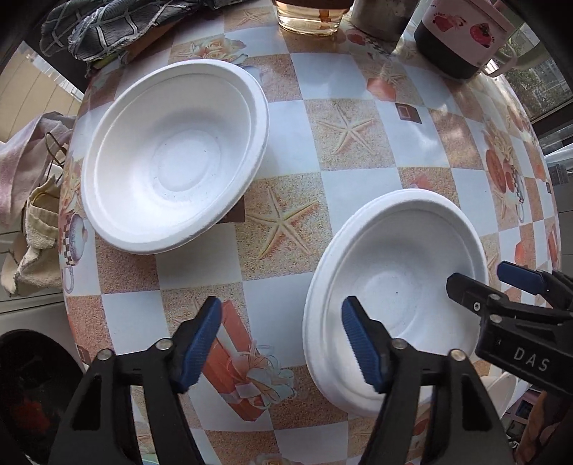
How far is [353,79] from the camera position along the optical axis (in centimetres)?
14.6

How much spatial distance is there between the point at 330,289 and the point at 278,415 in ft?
0.402

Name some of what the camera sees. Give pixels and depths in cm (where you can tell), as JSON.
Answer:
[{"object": "folded checked towel", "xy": [107, 28]}, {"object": "glass jar", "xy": [311, 18]}, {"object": "single white disposable bowl", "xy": [172, 157], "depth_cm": 14.1}, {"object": "strawberry-printed mug", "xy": [462, 39]}, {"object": "bench", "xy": [332, 186], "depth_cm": 14.1}]

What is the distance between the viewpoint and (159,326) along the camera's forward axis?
13.5cm

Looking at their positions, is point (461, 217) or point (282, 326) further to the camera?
point (282, 326)

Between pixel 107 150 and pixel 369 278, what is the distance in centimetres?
20.3

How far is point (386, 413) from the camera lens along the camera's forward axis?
0.041 metres

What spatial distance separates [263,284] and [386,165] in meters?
0.123

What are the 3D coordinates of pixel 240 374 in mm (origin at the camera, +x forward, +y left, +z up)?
(135, 29, -92)

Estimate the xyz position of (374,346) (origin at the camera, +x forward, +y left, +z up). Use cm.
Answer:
(7.1, -3.5, -3.9)

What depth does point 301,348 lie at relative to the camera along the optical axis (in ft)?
0.446

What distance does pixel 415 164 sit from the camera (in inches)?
5.63

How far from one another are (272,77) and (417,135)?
13.2 cm

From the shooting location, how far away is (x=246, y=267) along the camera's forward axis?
0.454 ft

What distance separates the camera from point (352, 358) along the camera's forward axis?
0.112 meters

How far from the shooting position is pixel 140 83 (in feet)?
0.328

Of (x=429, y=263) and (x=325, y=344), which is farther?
(x=429, y=263)
